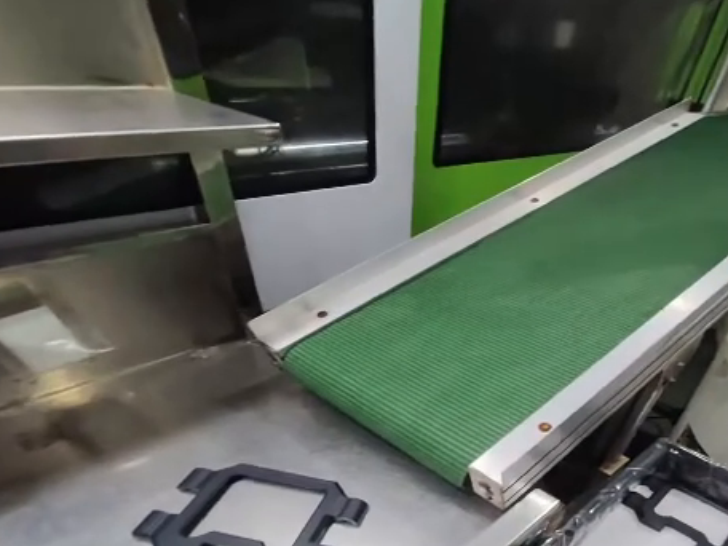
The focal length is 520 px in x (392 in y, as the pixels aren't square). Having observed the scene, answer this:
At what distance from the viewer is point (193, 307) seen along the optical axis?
82.4 centimetres

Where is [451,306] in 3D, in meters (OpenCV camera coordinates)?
(0.110, 0.055, 0.655)

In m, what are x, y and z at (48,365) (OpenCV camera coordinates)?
(-0.376, 0.154, 0.692)

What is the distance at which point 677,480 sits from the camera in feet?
2.256

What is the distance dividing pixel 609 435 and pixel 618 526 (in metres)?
0.185

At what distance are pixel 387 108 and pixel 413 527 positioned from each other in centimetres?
75.1

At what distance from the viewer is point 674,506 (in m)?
0.644

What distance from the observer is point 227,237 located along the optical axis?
0.749 meters

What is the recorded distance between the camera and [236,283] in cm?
79.0

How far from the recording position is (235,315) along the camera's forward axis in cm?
82.1

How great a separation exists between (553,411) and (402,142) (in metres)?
0.631

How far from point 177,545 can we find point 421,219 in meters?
0.765

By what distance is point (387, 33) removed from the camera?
818 millimetres

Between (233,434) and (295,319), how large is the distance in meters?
0.200

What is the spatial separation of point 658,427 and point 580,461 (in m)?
1.145

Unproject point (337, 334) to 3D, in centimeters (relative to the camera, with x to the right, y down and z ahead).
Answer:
(-3.3, 10.0, 65.4)

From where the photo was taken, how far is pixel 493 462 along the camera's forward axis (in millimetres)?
415

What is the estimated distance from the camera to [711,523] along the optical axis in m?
0.608
